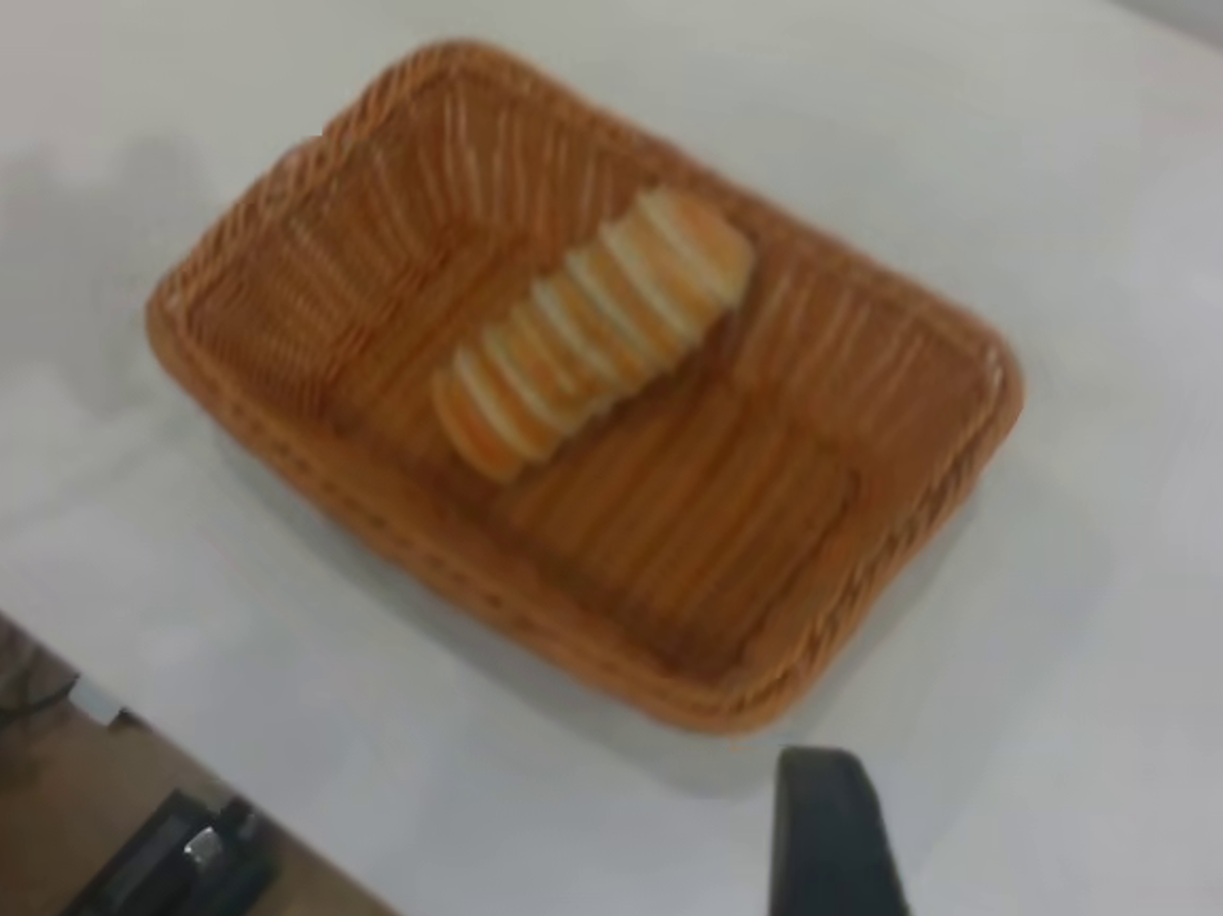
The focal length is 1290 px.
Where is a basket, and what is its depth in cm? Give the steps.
Pixel: (704, 545)
Edge pixels: (256, 185), (895, 570)
Span in the image = √((895 - 256)² + (570 - 185)²) = 746 px
True span ≈ 28.5 cm
Distance from the camera = focal length · true span / span in the image = 1290 · 28.5 / 746 = 49.3 cm
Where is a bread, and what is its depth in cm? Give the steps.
Pixel: (632, 297)
Edge pixels: (457, 451), (723, 221)
Span in the image = √((723 - 457)² + (451 - 221)²) = 352 px
True span ≈ 13.8 cm
Distance from the camera = focal length · true span / span in the image = 1290 · 13.8 / 352 = 50.6 cm
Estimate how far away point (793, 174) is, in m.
0.62
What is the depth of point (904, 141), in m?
0.62
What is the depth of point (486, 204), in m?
0.58
